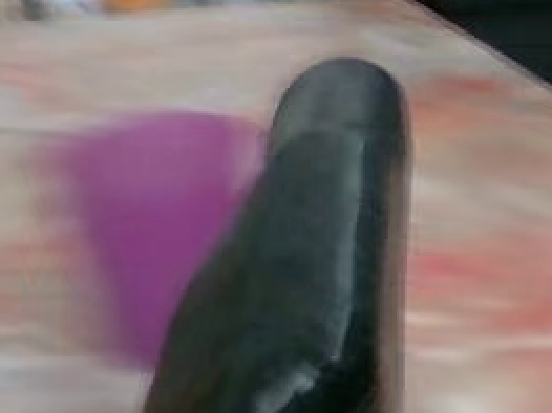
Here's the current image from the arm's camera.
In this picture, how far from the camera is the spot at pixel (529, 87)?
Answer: The depth is 590 mm.
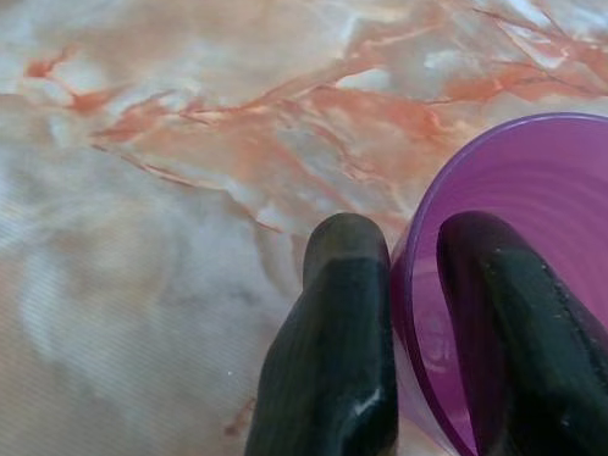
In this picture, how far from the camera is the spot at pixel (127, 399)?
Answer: The depth is 142 mm.
